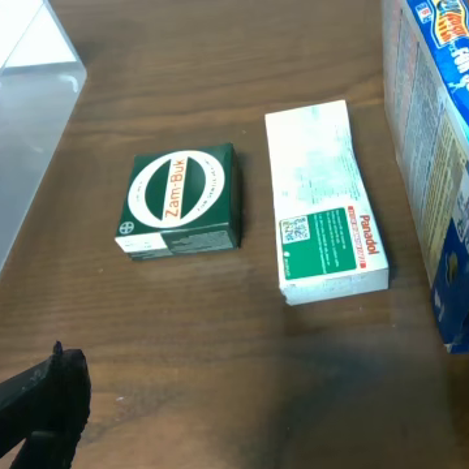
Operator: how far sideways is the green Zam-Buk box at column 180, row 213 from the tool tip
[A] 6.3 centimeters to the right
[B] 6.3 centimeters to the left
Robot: [B]
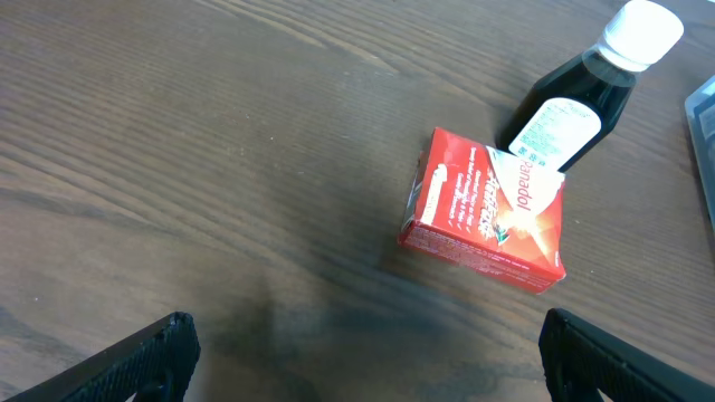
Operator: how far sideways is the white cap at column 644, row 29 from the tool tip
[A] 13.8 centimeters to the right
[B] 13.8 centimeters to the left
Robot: [A]
